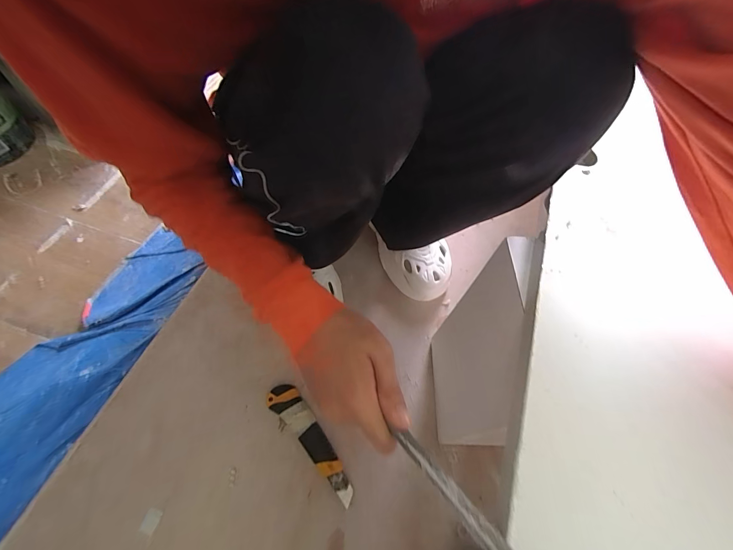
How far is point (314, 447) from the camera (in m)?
0.422
